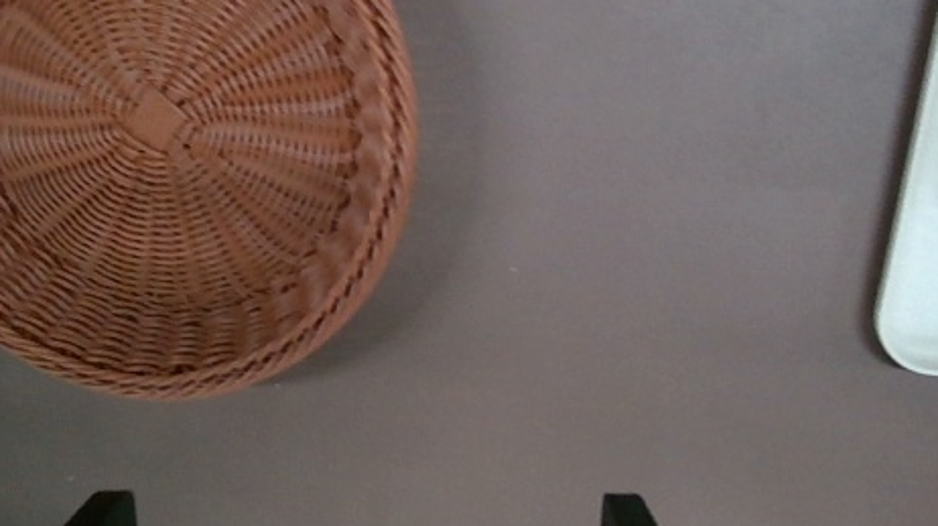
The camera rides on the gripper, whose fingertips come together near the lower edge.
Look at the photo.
From the end effector fingertips to the round woven basket located at (x=137, y=86) it is 13.3 inches.
